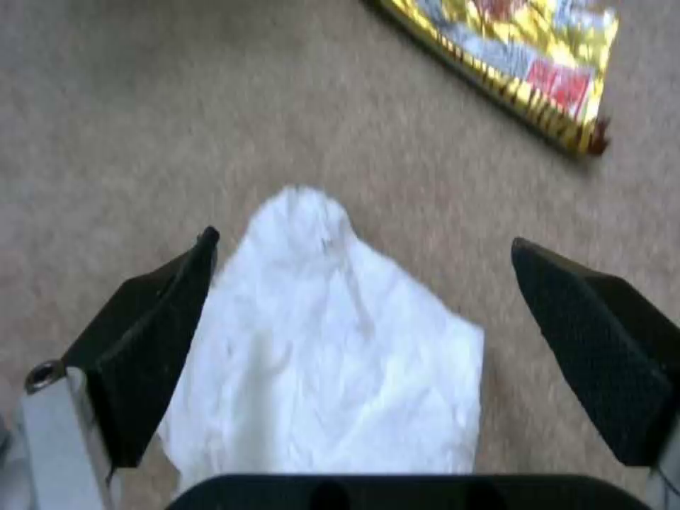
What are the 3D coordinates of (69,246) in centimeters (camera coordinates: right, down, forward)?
(-14.6, -0.6, 18.2)

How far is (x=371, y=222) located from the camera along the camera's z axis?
0.197 metres

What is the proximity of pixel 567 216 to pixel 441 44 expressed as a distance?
0.371 feet

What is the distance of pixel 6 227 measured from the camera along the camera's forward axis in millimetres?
183

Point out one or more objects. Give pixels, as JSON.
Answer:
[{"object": "white paper wad", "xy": [326, 340]}]

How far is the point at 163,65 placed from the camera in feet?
0.732

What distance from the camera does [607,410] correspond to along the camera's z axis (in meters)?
0.080

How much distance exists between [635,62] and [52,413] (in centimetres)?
34.9

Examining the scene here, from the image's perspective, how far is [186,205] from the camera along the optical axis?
193mm

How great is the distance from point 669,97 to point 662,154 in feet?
0.136

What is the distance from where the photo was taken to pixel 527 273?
0.111 m

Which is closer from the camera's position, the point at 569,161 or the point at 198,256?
the point at 198,256

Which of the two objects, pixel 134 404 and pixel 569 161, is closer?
pixel 134 404

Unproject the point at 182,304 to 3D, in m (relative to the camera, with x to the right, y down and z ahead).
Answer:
(-0.045, 0.009, 0.096)

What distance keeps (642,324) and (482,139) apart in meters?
0.160

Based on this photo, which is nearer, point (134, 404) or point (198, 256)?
point (134, 404)

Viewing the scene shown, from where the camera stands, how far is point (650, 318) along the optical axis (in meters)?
0.078

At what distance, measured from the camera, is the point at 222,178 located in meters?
0.200
